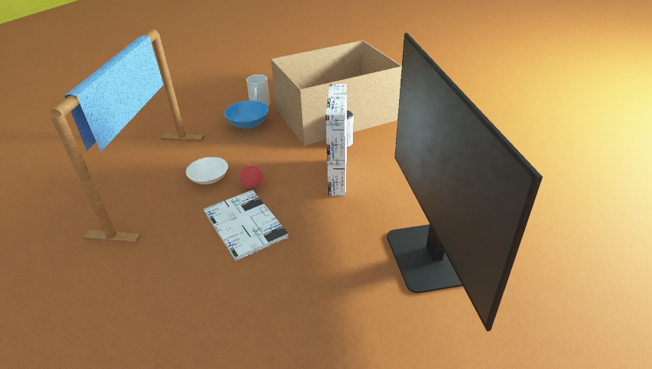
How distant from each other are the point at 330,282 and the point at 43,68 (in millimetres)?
2011

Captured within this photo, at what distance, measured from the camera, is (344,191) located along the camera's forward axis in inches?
54.13

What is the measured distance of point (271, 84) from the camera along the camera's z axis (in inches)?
79.75

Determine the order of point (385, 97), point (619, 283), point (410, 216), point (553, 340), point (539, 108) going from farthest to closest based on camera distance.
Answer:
1. point (539, 108)
2. point (385, 97)
3. point (410, 216)
4. point (619, 283)
5. point (553, 340)

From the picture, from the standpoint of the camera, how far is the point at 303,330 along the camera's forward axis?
3.325 feet

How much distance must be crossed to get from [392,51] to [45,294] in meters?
1.839

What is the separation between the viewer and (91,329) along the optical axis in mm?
1032

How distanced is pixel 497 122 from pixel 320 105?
0.696m

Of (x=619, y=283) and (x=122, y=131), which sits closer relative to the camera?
(x=619, y=283)

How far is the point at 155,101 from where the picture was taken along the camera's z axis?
1.928m

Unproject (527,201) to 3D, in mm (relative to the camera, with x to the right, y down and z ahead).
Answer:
(303, 25, 669)

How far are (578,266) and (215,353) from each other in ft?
3.000

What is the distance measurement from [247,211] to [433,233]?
0.543 m

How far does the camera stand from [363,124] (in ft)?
5.523

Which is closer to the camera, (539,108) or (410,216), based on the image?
(410,216)

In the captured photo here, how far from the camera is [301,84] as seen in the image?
181.7 centimetres

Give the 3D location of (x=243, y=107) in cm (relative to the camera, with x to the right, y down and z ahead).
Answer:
(-33.2, -31.0, 178.8)

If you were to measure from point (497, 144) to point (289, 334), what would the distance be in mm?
608

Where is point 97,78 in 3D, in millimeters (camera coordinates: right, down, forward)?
(-585, -270, 1139)

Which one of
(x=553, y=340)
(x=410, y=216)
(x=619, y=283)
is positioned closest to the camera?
(x=553, y=340)

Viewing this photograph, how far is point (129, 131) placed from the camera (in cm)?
173.4

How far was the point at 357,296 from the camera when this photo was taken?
108.3cm
